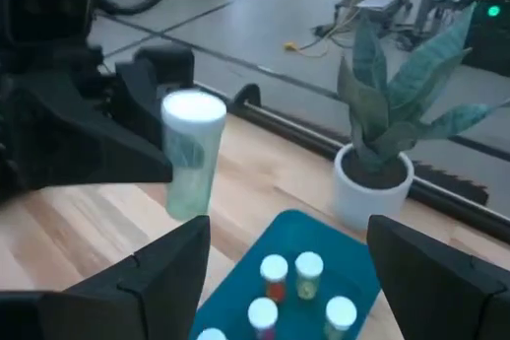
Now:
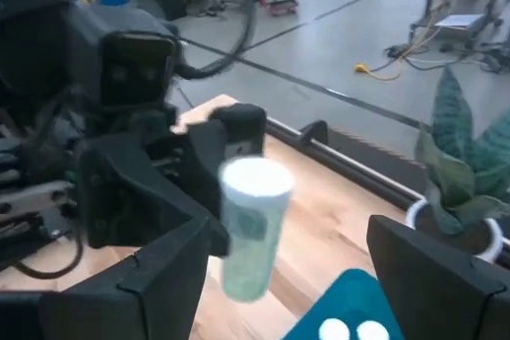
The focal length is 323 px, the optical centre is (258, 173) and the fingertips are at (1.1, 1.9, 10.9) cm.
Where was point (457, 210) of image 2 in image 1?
[376, 143]
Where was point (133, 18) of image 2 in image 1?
out of view
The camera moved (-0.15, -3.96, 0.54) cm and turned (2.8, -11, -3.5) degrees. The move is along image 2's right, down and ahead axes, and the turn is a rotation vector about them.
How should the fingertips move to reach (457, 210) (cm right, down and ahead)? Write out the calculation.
In image 1: (376, 143)
Lens distortion: small
With the camera's turn undone = (376, 143) rotated by (-2.8, 11, 3.5) degrees = (453, 167)
Shift in y = 167 − 210 = -43 px
Pixels from centre = 167 − 173 = -6 px
Depth = (focal length × move down − pixels from centre × move ahead) ÷ shift = (323 × (-3.96) − (-6) × 0.54) ÷ (-43) = (-1279.08 − (-3.24)) ÷ (-43) = -1275.84 ÷ (-43) = 29.7 cm
Right of the camera = (x − centre x) × depth ÷ focal length = (457 − 258) × 29.7 ÷ 323 = 18.3 cm
Down from the camera = (y − centre y) × depth ÷ focal length = (210 − 173) × 29.7 ÷ 323 = 3.4 cm
From the fingertips = (right, down, depth) − fingertips = (18.3, 3.4, 29.7) − (1.1, 1.9, 10.9) = (17.2, 1.5, 18.8) cm
Between the fingers? no
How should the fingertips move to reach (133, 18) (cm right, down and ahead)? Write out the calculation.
In image 1: out of view, so can't triangulate
Depth by eye ≈ 17.9 cm
Right of the camera = (x − centre x) × depth ÷ focal length = (133 − 258) × 17.9 ÷ 323 = -6.9 cm
Down from the camera = (y − centre y) × depth ÷ focal length = (18 − 173) × 17.9 ÷ 323 = -8.6 cm
From the fingertips = (right, down, depth) − fingertips = (-6.9, -8.6, 17.9) − (1.1, 1.9, 10.9) = (-8.0, -10.5, 7.0) cm
Between the fingers? no
